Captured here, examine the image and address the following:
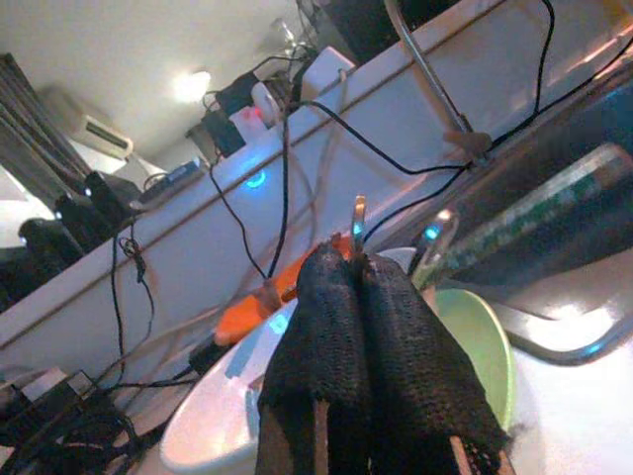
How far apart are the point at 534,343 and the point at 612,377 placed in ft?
0.122

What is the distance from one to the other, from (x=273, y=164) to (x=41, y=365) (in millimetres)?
458

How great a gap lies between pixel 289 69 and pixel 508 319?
519 mm

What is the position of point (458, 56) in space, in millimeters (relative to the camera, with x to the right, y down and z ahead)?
(214, -280, 596)

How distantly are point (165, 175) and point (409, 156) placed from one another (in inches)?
14.04

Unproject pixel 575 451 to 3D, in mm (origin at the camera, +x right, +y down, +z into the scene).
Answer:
(91, 74, 139)

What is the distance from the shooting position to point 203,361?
1.774ft

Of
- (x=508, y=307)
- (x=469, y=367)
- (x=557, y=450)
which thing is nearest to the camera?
(x=469, y=367)

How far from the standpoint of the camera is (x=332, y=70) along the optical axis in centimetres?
55.3

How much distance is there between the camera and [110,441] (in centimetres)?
46.7

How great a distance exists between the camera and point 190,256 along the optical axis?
1.901 feet

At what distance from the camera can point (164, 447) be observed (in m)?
0.192

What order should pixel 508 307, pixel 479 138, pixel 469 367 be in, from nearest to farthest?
pixel 469 367 → pixel 508 307 → pixel 479 138

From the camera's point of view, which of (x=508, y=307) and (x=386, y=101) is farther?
(x=386, y=101)

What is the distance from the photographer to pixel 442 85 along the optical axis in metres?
0.564

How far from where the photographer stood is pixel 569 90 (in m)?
0.613

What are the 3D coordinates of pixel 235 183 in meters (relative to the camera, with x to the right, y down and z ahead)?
(-0.118, -0.083, 0.573)

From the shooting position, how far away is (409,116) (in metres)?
0.595

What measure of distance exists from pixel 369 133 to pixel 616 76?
0.364 metres

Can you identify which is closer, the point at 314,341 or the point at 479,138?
the point at 314,341

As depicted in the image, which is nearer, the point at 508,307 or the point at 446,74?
the point at 508,307

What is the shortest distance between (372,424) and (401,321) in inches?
0.68

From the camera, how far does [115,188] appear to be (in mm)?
604
